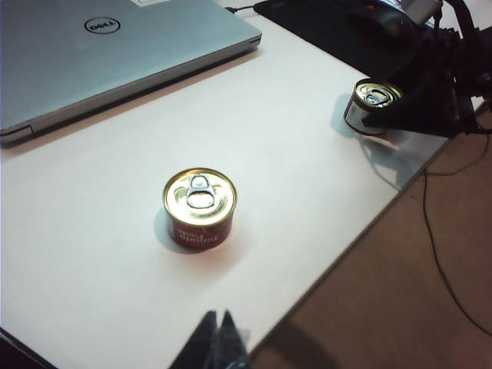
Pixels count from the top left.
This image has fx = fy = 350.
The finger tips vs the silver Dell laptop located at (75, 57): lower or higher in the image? In the image, the finger tips appear lower than the silver Dell laptop located at (75, 57).
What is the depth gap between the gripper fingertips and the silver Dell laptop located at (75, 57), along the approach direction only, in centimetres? Close to 31.1 cm.
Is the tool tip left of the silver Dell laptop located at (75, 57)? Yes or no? no
